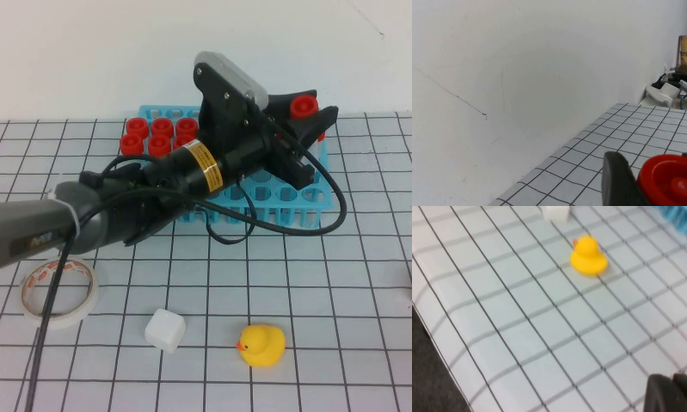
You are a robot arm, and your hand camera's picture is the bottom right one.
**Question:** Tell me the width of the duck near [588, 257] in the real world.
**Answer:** about 4.1 centimetres

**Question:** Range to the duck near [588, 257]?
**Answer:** about 40.9 centimetres

